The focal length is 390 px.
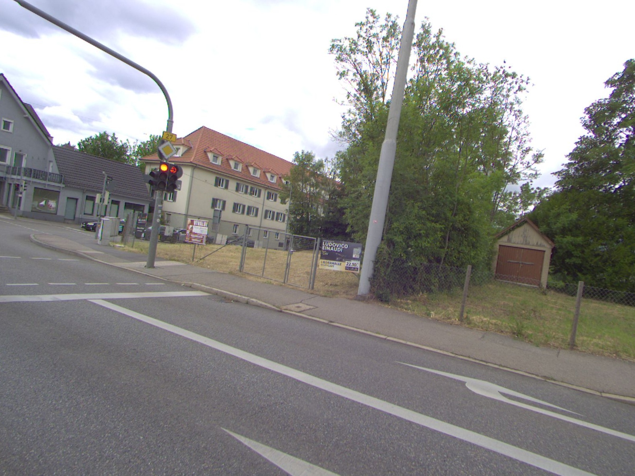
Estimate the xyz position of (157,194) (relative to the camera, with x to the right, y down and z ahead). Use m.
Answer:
(-18.47, -4.82, 46.93)

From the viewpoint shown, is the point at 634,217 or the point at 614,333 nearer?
the point at 614,333

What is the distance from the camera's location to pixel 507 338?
7.89 m

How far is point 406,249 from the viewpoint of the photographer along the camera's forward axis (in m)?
10.9

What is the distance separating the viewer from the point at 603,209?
2021cm

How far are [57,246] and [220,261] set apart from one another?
569cm

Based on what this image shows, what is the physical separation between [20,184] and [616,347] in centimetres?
4533

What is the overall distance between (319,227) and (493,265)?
2821 cm

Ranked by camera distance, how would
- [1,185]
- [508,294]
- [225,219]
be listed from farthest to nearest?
1. [225,219]
2. [1,185]
3. [508,294]

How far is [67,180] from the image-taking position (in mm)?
39687

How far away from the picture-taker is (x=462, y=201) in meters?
12.9

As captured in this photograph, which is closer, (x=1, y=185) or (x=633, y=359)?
(x=633, y=359)

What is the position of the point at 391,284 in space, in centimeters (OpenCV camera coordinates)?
(211, 127, 1095)

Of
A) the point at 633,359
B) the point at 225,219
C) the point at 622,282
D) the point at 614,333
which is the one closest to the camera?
the point at 633,359

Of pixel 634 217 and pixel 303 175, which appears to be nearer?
pixel 634 217

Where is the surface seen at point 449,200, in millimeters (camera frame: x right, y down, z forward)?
(4052, -1107, 11852)

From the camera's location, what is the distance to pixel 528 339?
7991 mm

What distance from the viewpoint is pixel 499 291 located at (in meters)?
16.0

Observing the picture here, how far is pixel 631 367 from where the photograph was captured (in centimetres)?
649

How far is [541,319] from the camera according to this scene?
34.5 ft

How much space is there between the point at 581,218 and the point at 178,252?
2079 centimetres

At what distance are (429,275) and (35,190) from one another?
141 feet

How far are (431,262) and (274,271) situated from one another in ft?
19.7
